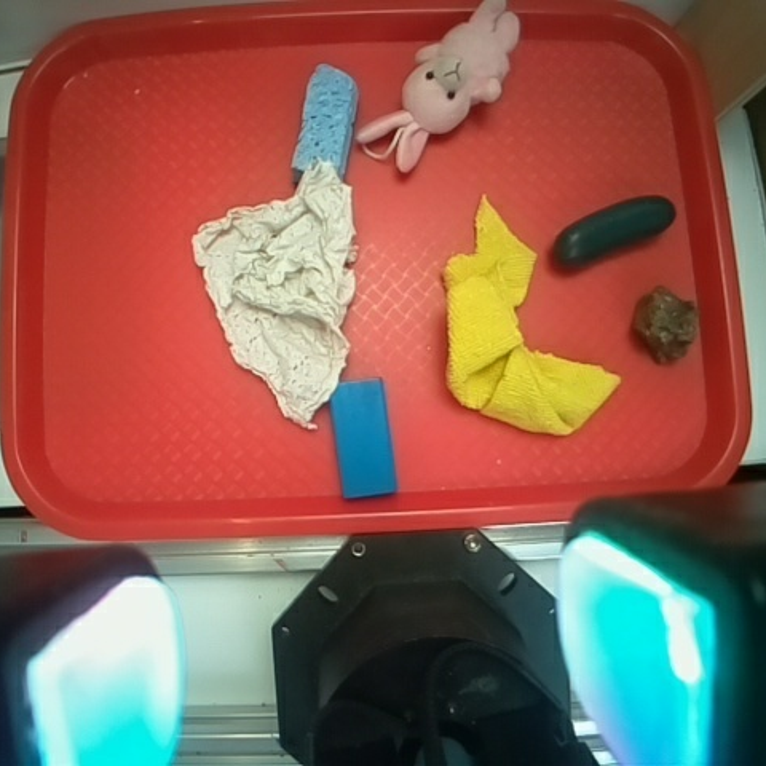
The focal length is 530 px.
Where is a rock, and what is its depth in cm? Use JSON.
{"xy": [666, 324], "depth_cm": 27.0}
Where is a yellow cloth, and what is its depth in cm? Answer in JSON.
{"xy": [513, 343], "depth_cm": 27.3}
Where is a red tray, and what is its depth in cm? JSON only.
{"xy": [83, 479], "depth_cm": 29.5}
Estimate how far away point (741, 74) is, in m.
0.270
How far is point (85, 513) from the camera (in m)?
0.283
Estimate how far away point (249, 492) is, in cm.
29.6
